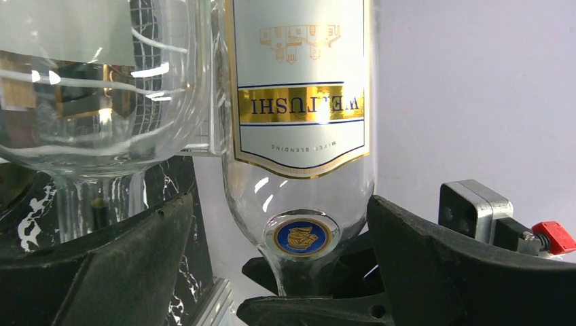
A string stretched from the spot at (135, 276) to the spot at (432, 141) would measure 15.4 inches.
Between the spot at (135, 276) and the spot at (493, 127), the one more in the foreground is the spot at (135, 276).
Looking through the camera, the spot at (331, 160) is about 5.3 inches away.
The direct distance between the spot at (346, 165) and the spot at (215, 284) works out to 20.4 inches.
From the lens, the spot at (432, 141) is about 15.3 inches away.
